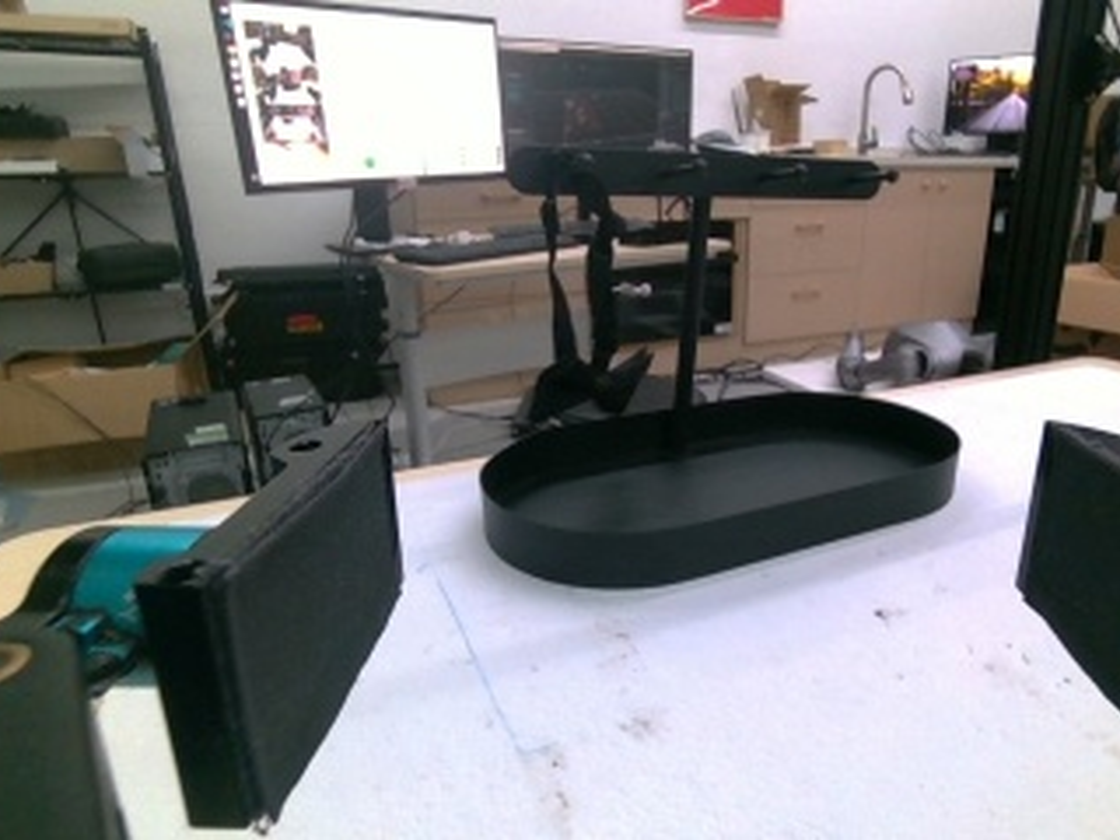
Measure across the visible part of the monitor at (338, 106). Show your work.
True span ~ 58.8 cm
Edge pixels: (229, 106), (498, 106)
Apparent span = 498 - 229 = 269 px
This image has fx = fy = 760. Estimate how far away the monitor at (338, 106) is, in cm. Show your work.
Distance from the camera = focal length * true span / apparent span = 760 * 58.8 / 269 = 166.1 cm
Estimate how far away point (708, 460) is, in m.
0.514
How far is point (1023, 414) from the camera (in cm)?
59.8
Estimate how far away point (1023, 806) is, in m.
0.236
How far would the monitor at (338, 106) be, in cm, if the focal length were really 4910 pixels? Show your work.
Distance from the camera = focal length * true span / apparent span = 4910 * 58.8 / 269 = 1073.3 cm
